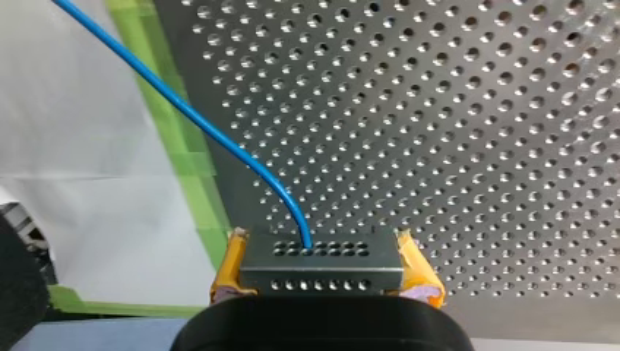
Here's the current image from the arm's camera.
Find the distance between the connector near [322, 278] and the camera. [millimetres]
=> It's 111mm away.
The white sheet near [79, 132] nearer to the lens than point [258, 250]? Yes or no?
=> no
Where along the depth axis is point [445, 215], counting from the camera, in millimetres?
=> 377mm from the camera.
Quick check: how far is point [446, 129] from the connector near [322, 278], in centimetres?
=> I'd say 25.0cm.
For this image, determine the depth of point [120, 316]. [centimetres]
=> Looks like 61.7cm.
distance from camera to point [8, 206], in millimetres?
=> The depth is 569mm.
